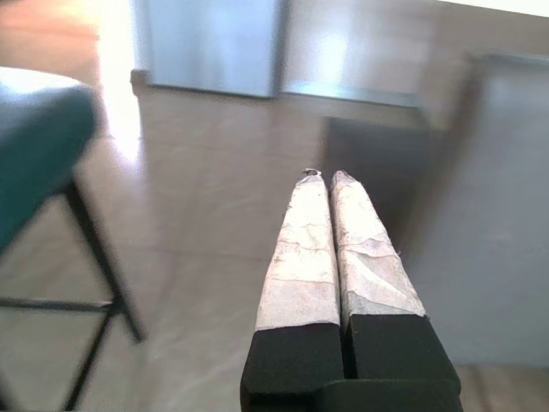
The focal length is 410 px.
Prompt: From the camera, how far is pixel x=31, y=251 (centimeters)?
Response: 111.3 cm.

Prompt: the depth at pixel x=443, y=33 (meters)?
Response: 1.758 m.

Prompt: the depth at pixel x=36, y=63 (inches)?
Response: 83.1 in.

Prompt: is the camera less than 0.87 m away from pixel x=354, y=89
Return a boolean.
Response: False

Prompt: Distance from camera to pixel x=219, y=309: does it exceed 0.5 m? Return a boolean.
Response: True

